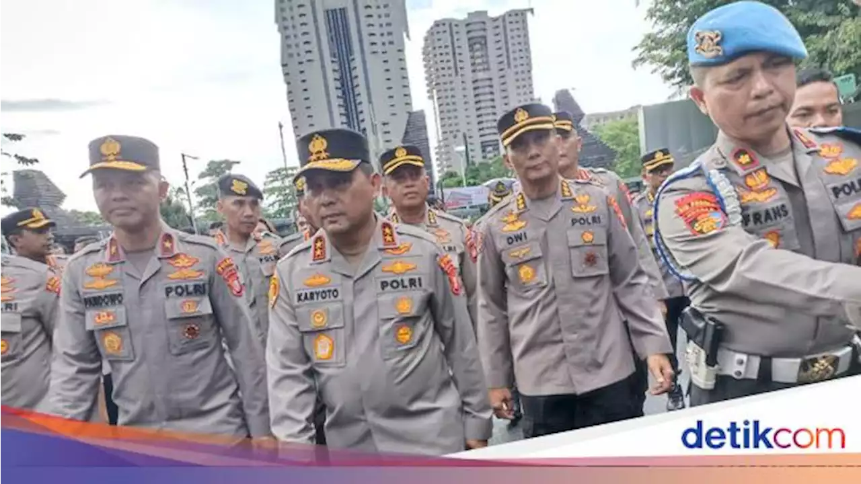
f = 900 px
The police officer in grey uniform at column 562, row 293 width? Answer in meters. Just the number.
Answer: 0.511
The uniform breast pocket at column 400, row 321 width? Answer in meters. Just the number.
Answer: 0.139
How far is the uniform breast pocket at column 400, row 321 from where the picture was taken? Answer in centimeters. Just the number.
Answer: 256.2
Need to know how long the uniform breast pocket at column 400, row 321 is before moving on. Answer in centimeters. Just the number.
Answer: 19.8
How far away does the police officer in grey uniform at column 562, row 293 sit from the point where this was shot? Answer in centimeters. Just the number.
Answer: 268.6
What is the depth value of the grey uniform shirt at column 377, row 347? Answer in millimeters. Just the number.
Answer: 2547
